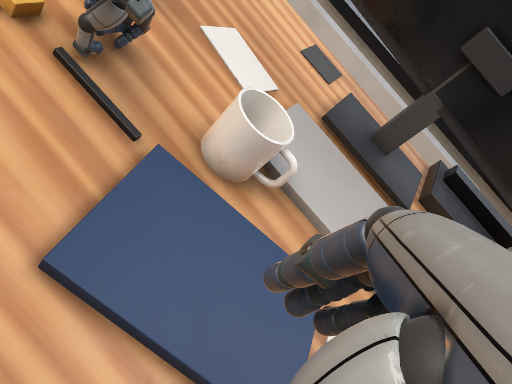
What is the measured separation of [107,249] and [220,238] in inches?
5.28

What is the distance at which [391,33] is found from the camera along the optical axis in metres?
0.811

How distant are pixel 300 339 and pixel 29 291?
282mm

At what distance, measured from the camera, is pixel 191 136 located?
572 mm

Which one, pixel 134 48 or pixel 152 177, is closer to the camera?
pixel 152 177

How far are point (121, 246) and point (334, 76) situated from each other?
744 mm

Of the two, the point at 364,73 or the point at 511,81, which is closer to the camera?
the point at 511,81

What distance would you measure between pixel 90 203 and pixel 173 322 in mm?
145

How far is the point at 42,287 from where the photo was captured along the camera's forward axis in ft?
1.161

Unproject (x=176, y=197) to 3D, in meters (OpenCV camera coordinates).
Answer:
(-0.089, 0.006, 0.473)

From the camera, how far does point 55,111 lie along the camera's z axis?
456mm

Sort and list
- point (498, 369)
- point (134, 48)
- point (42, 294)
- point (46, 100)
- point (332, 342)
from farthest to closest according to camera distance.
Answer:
point (134, 48) > point (46, 100) > point (42, 294) > point (332, 342) > point (498, 369)

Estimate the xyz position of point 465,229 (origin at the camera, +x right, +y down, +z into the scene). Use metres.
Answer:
(0.050, 0.009, 0.101)

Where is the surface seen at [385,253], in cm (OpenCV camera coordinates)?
(3.2, 1.5, 10.5)

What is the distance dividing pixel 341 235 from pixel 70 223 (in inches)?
12.85

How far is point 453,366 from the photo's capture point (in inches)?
2.65

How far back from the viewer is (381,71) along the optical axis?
8.879 feet

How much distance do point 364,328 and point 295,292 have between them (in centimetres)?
12.2

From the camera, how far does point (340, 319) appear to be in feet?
0.625

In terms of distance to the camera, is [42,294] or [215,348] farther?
[215,348]

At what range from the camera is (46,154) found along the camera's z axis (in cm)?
42.2

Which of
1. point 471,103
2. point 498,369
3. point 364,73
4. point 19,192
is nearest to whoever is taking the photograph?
point 498,369

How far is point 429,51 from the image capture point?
2.560ft
